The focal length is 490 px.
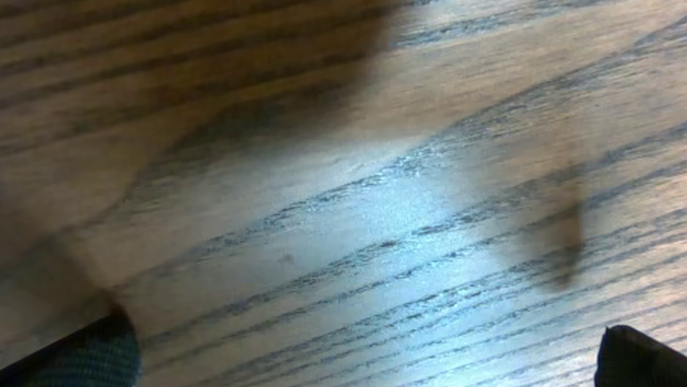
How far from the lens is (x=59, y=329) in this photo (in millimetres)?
96

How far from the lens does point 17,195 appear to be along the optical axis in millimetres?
79

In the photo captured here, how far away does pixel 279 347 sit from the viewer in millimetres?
104

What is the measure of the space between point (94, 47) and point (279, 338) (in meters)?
0.065

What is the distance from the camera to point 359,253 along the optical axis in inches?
3.58

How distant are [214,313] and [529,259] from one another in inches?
2.46

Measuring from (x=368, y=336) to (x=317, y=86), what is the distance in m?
0.057

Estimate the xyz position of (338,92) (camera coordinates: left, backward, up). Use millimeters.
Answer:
(1, -72, 15)

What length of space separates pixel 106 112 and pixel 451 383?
3.70 inches

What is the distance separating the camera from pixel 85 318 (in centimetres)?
9.5

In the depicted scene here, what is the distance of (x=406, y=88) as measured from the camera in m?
0.073

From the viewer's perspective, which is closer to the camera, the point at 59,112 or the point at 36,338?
the point at 59,112

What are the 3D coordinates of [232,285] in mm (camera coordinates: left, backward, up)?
(21, -93, -17)

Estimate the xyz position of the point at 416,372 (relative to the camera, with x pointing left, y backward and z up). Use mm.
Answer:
(-17, -113, -41)

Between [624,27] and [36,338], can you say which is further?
[36,338]

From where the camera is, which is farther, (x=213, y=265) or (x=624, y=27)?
(x=213, y=265)

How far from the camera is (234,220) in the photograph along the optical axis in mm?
84

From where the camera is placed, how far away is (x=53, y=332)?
9.7 centimetres

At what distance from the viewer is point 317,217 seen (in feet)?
0.280

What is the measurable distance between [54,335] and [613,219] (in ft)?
0.359
